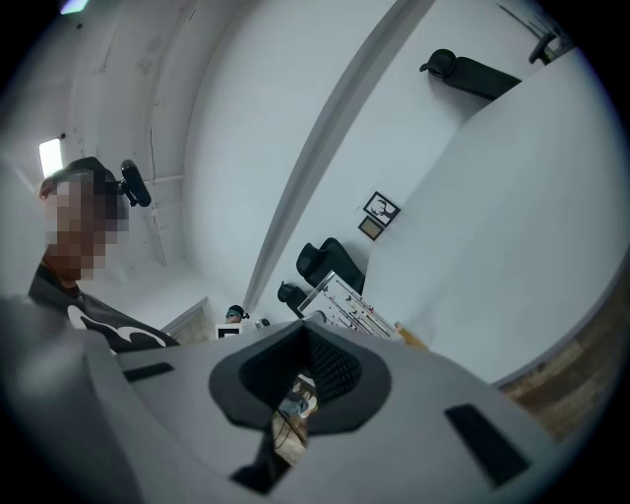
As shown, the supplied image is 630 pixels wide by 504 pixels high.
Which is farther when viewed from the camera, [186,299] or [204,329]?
[204,329]

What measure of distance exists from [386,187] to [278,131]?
2.624ft

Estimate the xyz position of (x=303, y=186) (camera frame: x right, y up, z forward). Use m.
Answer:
(-0.068, 0.483, 1.058)

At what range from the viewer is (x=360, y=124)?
73.3cm

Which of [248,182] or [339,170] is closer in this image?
[339,170]

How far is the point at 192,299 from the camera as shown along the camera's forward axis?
1.945 meters

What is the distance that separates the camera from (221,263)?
1739 millimetres

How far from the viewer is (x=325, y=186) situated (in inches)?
39.15

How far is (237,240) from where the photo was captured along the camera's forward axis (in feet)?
4.664

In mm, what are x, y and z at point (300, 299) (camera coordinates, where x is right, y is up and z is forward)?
(-113, -454, 1352)

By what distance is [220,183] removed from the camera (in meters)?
1.230

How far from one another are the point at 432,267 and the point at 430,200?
37.4cm

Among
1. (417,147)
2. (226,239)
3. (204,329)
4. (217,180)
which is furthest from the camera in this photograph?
(204,329)

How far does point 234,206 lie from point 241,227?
8.34 inches

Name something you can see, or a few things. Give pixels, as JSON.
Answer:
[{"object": "table", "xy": [513, 226]}]

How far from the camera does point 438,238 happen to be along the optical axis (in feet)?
1.036

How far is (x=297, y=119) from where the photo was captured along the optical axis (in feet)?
2.443

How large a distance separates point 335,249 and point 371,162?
609 millimetres
